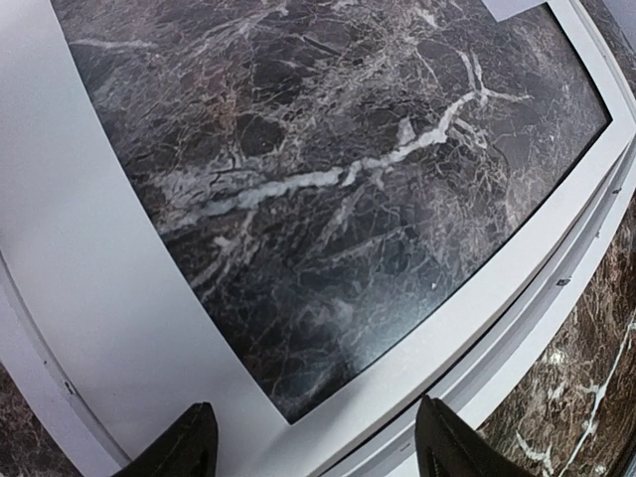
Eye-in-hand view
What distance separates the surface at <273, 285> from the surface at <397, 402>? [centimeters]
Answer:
6.5cm
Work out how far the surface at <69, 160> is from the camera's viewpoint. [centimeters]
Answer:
9.3cm
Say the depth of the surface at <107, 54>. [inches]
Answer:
4.0in
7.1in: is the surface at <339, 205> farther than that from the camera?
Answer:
No
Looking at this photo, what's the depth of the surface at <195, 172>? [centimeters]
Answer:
10.7cm
